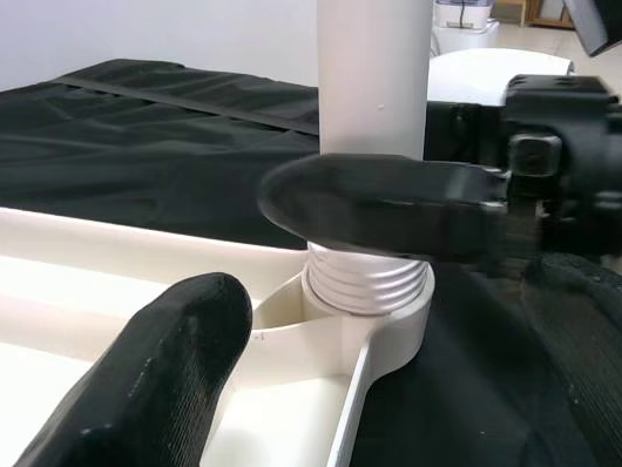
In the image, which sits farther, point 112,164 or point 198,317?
point 112,164

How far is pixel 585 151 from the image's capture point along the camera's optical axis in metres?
0.11

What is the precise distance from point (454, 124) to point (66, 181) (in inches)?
11.82

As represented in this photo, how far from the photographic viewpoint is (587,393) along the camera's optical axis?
75mm

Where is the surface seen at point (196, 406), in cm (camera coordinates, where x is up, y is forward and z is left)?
(-2.7, 7.8, 1.8)

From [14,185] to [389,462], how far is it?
1.057ft

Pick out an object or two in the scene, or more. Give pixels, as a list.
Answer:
- ribbed silvery thread (360, 281)

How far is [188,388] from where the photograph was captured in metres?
0.07

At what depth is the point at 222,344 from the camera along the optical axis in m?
0.09

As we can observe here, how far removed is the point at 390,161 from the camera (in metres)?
0.11

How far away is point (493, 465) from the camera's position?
0.562 feet

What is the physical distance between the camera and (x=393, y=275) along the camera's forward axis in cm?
17.9

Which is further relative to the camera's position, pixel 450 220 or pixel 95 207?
pixel 95 207

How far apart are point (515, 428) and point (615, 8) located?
148 mm

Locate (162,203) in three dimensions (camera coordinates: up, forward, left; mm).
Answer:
(20, 333, 99)

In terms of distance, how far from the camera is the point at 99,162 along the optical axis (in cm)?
38.5

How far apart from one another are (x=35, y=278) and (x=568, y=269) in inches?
9.83

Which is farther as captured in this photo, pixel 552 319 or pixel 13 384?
pixel 13 384
